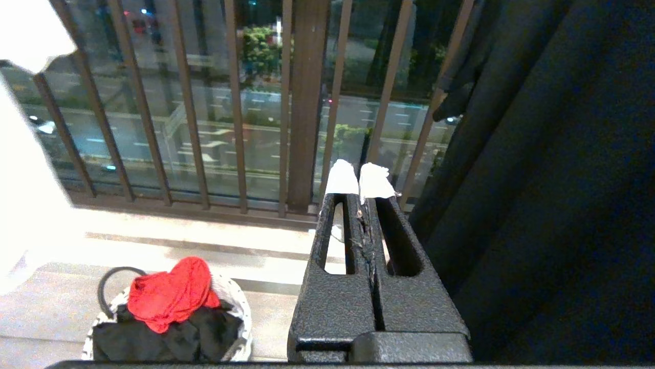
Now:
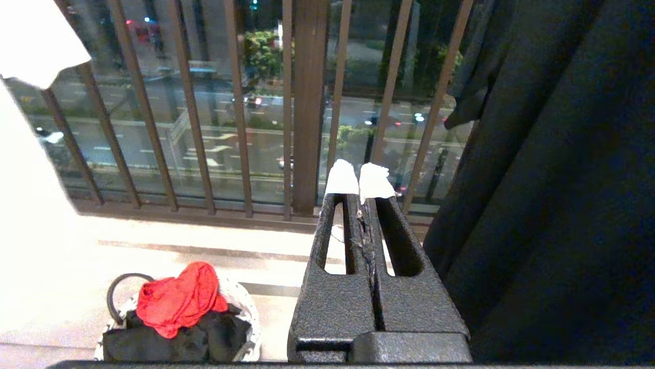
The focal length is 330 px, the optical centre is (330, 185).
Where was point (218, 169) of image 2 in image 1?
[213, 164]
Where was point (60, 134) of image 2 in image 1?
[53, 124]
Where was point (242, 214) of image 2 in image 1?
[236, 210]
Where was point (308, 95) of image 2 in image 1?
[306, 93]
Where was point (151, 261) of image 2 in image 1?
[143, 255]
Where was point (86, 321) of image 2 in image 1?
[75, 314]
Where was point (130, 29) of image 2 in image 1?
[127, 21]
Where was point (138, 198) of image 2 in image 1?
[132, 191]
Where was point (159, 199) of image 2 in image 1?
[153, 192]
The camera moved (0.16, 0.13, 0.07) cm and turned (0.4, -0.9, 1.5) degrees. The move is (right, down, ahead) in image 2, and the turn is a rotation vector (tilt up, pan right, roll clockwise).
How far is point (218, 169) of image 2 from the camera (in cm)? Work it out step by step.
Same point in image 1: (213, 164)
Lens distortion: small
Corrected for the turn = (213, 164) rotated by (-0.4, 0.9, -1.5) degrees = (218, 169)
Shift in x = 218 − 218 = 0 px, too small to triangulate
Estimated depth ≈ 110.8 cm
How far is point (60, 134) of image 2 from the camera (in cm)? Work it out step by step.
Same point in image 1: (53, 124)
Lens distortion: small
Corrected for the turn = (53, 124) rotated by (-0.4, 0.9, -1.5) degrees = (61, 134)
Shift in x = 61 − 60 = 1 px, too small to triangulate
Estimated depth ≈ 104.4 cm
